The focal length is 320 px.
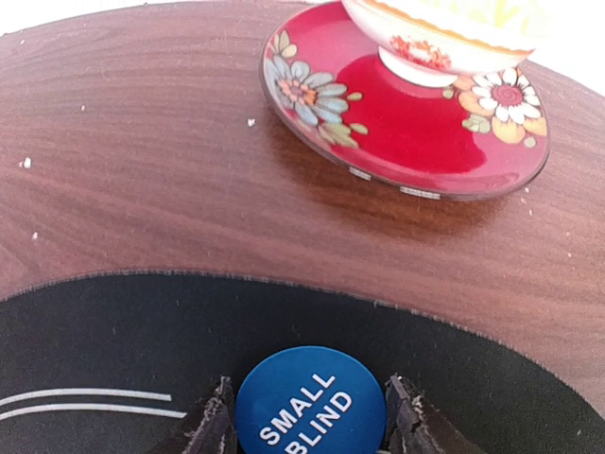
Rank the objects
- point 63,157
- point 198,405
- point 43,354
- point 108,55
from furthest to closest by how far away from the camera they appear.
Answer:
point 108,55 → point 63,157 → point 43,354 → point 198,405

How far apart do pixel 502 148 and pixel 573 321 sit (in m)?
0.09

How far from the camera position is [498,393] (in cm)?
9.5

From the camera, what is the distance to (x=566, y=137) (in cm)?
16.0

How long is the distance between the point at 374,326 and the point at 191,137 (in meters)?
0.12

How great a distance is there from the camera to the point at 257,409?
0.09 meters

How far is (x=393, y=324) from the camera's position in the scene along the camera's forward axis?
0.11 metres

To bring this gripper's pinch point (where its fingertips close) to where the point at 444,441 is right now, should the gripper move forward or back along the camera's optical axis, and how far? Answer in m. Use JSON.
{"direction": "back", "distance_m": 0.037}

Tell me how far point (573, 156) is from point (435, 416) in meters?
0.19

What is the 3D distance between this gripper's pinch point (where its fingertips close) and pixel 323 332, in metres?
0.02

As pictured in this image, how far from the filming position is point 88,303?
10.5 centimetres

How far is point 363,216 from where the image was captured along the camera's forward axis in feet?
0.42

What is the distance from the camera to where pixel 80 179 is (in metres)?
0.13

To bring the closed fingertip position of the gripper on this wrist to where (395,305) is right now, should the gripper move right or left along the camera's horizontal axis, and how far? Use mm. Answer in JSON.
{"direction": "right", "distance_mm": 31}

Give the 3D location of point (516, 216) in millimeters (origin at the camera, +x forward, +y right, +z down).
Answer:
(132, 101, -4)

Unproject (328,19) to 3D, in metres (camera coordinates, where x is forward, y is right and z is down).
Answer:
(0.165, 0.013, -0.123)

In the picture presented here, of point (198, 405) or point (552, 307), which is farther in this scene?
point (552, 307)

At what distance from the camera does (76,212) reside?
124 millimetres

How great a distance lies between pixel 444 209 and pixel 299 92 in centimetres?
8.4

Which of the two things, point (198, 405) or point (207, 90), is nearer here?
point (198, 405)

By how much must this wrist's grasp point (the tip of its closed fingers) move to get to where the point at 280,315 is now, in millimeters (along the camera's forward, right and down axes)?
(15, -11, -23)

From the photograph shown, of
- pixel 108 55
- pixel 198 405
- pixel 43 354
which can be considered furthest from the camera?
pixel 108 55

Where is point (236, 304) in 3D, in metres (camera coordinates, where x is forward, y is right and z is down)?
(0.109, -0.025, 0.028)

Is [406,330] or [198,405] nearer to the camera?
[198,405]

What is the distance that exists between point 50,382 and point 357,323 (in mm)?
125

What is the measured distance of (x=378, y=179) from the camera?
10.9 centimetres

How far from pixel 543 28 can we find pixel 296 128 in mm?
130
